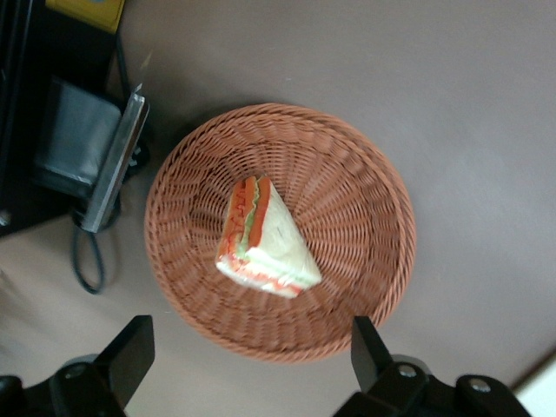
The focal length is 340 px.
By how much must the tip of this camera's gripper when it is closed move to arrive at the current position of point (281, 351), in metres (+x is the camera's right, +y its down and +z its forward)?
(0.013, 0.113, 0.239)

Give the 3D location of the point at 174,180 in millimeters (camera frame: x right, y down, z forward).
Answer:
(-116, -36, 369)

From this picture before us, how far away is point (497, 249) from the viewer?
1.274 ft

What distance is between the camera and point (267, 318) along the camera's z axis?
0.430 metres

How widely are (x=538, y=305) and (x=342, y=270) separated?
9.33 inches

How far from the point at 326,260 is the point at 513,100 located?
0.850ft

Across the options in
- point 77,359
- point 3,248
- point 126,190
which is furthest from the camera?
point 77,359

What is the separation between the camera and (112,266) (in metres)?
0.460

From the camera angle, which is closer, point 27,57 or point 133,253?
point 27,57

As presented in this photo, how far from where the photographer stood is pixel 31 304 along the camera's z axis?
49.4 cm

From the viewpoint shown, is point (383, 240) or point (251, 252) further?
point (383, 240)

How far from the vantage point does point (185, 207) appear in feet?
1.317

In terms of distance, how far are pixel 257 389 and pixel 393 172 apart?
0.365 m

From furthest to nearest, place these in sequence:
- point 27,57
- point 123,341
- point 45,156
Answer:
point 45,156
point 27,57
point 123,341

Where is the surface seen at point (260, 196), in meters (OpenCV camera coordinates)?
(-0.020, -0.016, 0.339)

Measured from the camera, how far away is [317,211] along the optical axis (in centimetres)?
38.3

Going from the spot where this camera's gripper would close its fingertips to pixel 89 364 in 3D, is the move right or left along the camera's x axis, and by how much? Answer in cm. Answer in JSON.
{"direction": "left", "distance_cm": 5.1}

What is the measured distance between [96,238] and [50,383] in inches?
15.53

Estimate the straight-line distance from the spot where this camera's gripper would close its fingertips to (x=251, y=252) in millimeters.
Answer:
121

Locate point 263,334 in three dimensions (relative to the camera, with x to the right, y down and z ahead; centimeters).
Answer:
(-2.1, 15.1, 41.6)

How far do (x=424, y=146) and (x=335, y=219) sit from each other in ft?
0.411

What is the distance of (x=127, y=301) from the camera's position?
47.2 centimetres

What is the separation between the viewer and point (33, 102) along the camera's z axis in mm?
301

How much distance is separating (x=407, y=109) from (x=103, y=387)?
1.183ft

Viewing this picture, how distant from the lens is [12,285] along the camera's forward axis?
489 mm

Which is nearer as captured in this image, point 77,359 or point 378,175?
point 378,175

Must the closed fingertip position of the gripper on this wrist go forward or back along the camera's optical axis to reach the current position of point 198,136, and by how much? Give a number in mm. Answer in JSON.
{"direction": "forward", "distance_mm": 179}
